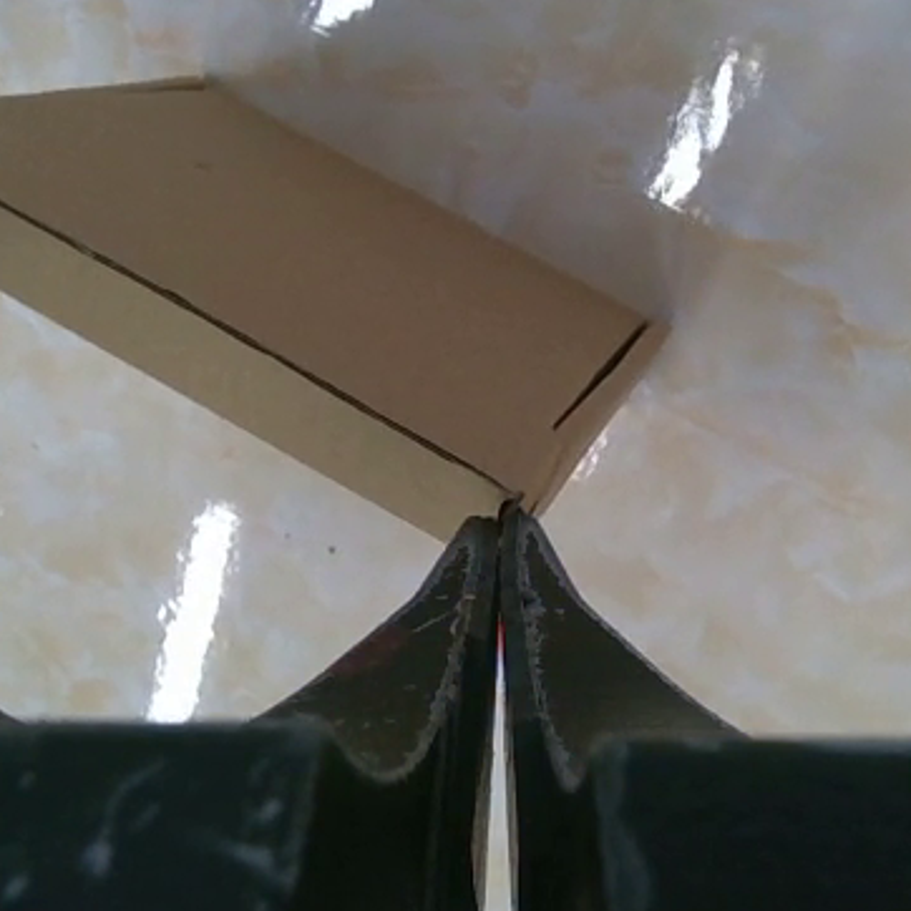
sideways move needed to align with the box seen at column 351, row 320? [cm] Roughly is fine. 3 centimetres left.
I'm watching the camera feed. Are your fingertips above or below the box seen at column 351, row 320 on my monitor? Below.
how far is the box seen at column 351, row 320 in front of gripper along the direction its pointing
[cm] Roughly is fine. 4 centimetres.
